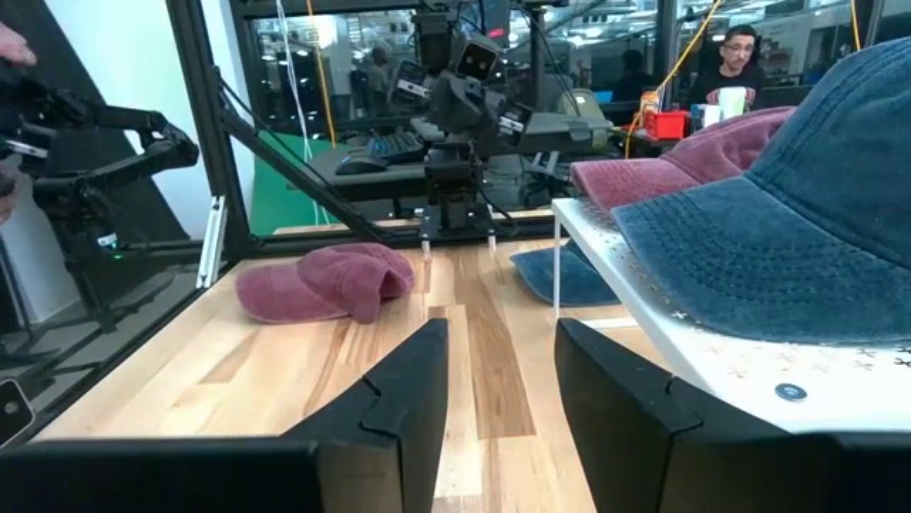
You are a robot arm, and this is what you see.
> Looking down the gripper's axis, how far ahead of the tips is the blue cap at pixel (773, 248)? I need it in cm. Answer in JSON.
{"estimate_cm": 10.1}
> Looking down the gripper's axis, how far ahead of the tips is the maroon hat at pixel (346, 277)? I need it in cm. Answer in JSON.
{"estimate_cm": 39.3}
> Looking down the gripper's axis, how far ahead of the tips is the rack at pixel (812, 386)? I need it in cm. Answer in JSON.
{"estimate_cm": 4.3}
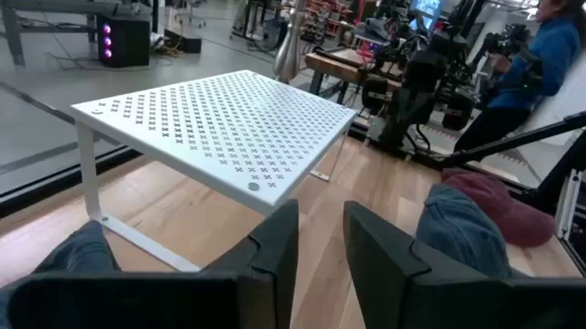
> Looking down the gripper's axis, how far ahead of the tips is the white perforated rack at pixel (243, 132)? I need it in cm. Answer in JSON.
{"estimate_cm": 22.0}
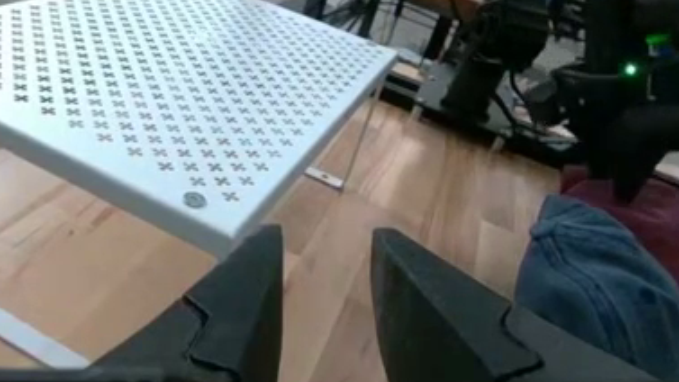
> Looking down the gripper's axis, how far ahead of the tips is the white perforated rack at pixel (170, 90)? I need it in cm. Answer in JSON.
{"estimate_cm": 21.9}
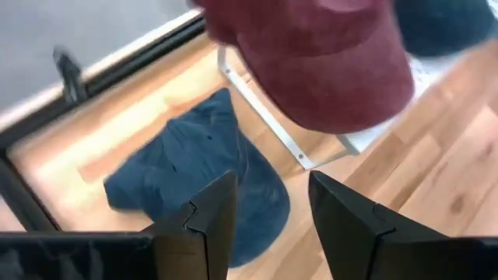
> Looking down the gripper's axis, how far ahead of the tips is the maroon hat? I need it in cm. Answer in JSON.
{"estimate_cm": 13.7}
